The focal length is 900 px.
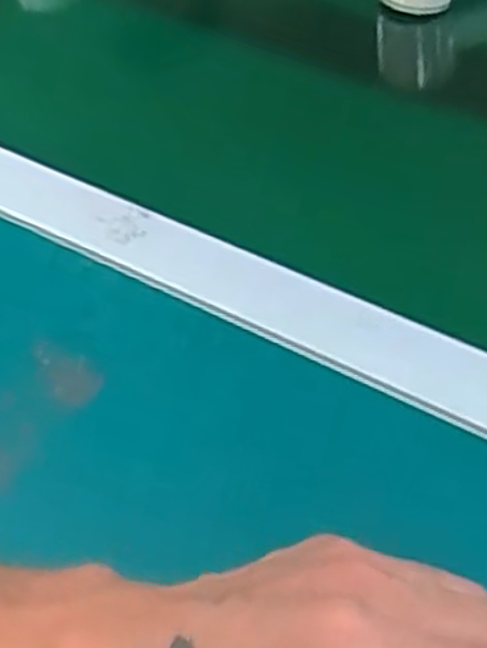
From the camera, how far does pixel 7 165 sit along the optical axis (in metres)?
0.533

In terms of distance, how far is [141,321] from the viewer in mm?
451

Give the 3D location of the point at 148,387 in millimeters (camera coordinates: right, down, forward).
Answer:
(-44, 30, 427)

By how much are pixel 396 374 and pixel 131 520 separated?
135 millimetres

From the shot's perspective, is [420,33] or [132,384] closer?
[132,384]

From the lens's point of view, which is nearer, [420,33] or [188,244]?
[188,244]

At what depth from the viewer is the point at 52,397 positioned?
0.423 meters

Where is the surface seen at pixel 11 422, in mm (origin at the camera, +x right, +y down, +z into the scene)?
(-103, 44, 413)

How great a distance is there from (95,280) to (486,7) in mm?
375

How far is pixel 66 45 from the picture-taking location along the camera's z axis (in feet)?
2.815

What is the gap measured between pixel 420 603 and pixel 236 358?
187 mm

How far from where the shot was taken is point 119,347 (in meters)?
0.441

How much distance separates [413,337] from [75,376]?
0.161 m

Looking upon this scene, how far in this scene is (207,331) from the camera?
44.4 centimetres

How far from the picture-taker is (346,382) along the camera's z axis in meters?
0.416

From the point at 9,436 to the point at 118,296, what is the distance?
3.59 inches

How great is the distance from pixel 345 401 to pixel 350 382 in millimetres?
10

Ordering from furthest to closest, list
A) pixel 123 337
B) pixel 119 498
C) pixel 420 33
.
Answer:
pixel 420 33 → pixel 123 337 → pixel 119 498

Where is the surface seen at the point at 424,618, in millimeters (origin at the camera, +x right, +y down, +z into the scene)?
(54, 88, 263)

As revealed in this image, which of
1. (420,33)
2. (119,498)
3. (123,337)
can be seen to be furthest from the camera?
(420,33)

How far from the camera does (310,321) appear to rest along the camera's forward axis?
43.7 cm

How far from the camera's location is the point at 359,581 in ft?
0.899
